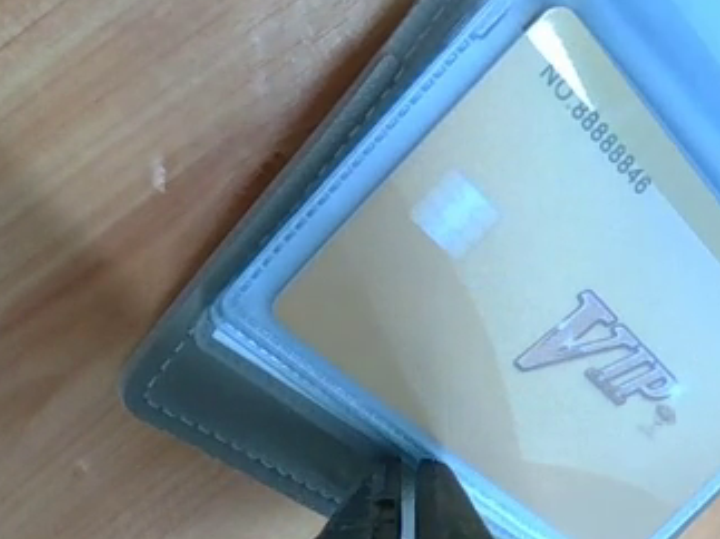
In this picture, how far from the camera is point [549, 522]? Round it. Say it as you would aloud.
Fifteen centimetres
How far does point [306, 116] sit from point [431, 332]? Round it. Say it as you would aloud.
Three centimetres
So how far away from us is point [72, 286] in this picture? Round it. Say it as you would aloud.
Twelve centimetres
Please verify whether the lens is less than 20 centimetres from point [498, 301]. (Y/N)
Y
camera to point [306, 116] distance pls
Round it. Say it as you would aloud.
Thirteen centimetres
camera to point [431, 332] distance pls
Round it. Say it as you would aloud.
Thirteen centimetres
